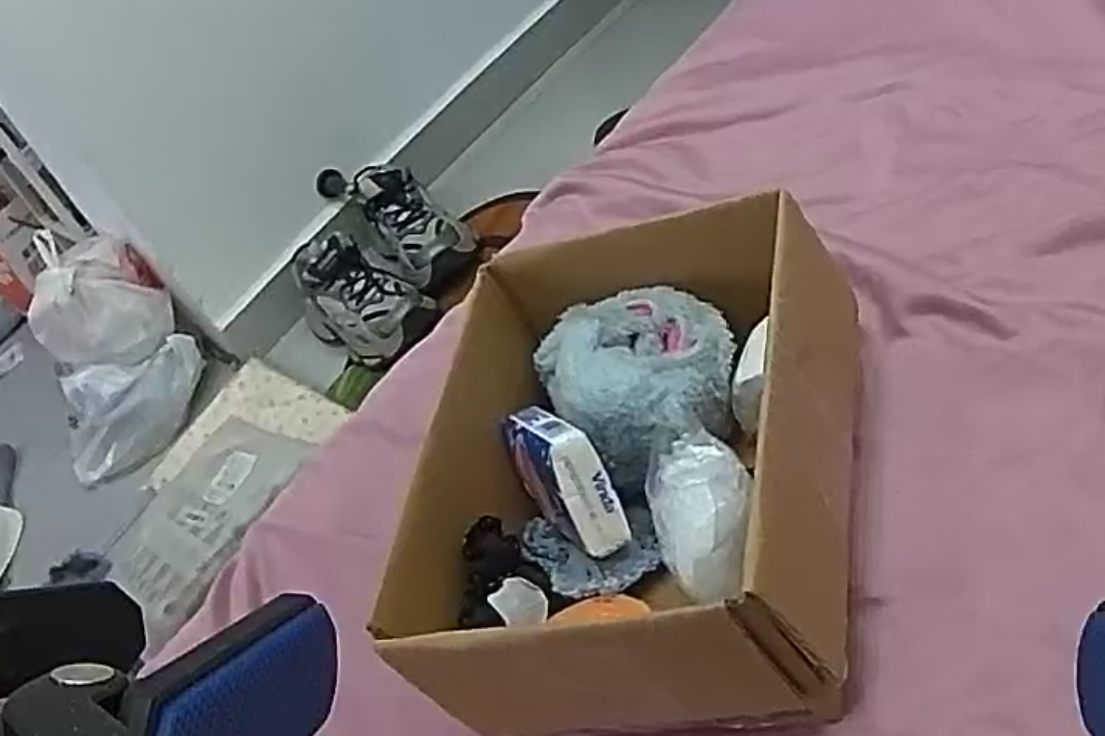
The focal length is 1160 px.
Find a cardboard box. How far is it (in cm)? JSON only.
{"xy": [768, 659], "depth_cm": 37.1}
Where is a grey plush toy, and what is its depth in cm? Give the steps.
Position in the image: (640, 364)
Edges: (576, 425), (726, 319)
Apparent size = √((726 - 576)² + (425 - 319)²) = 184 px
Actual size ≈ 7.8 cm
Distance from the camera = focal length · actual size / apparent size = 1160 · 7.8 / 184 = 49.2 cm
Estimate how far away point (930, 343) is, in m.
0.518
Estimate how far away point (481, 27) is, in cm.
174.9
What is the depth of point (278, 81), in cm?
152.8
